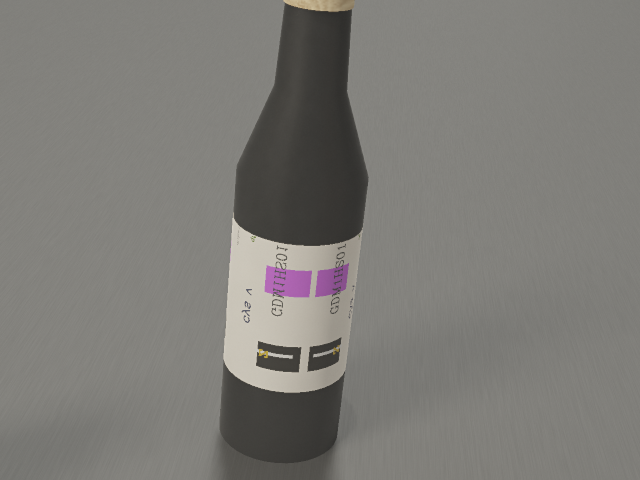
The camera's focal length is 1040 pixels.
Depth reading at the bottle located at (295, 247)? ~451 mm
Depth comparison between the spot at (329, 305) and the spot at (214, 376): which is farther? the spot at (214, 376)
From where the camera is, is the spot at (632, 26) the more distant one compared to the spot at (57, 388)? yes
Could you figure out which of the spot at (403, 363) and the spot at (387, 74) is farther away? the spot at (387, 74)
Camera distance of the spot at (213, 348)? ~590 mm
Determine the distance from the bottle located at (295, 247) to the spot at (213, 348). ~158 mm
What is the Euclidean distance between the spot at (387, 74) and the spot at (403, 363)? ~641 mm
